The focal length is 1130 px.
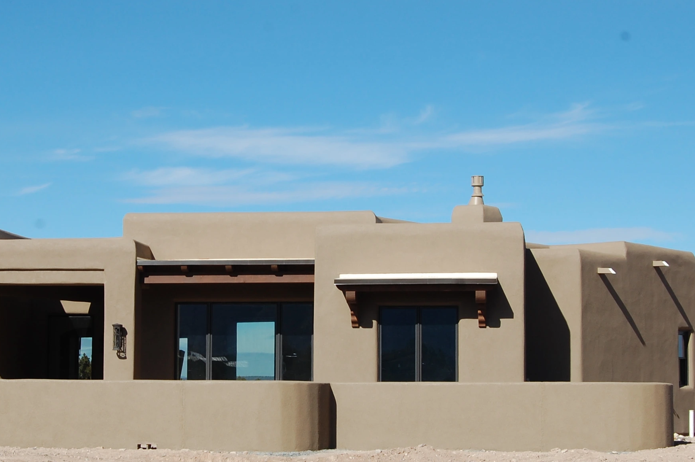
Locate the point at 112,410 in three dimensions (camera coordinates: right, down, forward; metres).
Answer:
(-4.20, 3.22, 19.89)

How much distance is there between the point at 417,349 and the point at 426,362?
30 centimetres

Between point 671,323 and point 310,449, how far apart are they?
32.2 feet

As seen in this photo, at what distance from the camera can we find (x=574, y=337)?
22.7m

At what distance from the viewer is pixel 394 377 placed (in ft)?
71.4

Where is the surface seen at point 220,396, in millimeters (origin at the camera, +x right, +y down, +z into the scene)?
(-2231, 2916, 19673)

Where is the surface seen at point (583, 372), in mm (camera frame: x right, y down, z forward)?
(4617, 2791, 22631)

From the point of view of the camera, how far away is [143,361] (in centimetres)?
2359

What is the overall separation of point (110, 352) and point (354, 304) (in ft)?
16.3

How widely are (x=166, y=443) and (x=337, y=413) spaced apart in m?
3.10

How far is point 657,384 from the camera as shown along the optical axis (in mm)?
19950

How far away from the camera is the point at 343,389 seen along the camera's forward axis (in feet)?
66.4

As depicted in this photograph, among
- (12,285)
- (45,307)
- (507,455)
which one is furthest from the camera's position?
(45,307)

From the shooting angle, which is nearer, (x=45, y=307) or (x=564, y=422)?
(x=564, y=422)

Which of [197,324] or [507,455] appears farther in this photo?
[197,324]

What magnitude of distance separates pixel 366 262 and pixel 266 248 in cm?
309

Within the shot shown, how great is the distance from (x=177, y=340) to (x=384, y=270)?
4.87 m

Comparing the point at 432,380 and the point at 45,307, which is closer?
the point at 432,380

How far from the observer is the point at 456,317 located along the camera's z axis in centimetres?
2179

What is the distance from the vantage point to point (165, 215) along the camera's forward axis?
79.8 feet

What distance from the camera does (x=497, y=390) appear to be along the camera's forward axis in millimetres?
19896

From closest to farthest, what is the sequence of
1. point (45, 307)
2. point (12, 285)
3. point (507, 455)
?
point (507, 455), point (12, 285), point (45, 307)

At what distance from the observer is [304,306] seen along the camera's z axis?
23433mm
